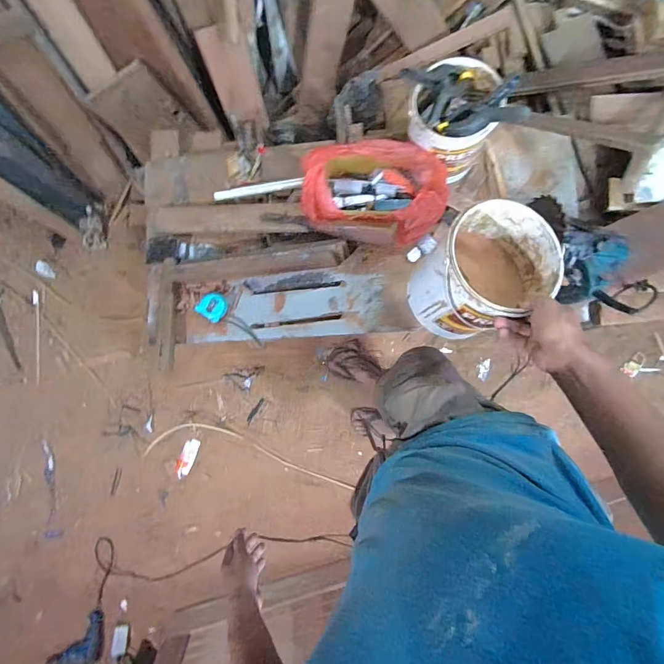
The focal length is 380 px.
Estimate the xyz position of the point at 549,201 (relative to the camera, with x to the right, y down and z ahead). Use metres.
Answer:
(0.417, -0.250, 0.732)

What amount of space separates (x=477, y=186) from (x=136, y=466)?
160.0 cm

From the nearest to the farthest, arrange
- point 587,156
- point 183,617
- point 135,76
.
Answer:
point 587,156 → point 135,76 → point 183,617

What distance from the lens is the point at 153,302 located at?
101.2 centimetres

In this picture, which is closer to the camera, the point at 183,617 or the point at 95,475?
the point at 183,617

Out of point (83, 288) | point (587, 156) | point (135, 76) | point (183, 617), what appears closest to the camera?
point (587, 156)

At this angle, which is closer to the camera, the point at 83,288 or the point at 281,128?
the point at 281,128

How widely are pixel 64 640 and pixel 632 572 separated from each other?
96.81 inches

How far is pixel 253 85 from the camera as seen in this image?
44.97 inches

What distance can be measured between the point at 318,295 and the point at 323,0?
776 mm

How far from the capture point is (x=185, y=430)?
1.55 metres

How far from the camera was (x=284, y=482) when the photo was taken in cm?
151.2

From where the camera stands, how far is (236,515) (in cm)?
152.3

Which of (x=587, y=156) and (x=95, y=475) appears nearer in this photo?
(x=587, y=156)

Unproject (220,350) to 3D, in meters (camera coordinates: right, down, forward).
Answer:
(-0.445, 0.075, 1.521)

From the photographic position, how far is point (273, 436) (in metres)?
1.52

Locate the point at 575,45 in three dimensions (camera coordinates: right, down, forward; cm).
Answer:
(61.5, -72.4, 96.4)

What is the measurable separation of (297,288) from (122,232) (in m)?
1.01

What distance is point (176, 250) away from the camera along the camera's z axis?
1.00 m

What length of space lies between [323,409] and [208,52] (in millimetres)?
1230

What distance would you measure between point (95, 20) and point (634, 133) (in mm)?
1347

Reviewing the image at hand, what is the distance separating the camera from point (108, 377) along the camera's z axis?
1.58m

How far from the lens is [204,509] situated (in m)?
1.55
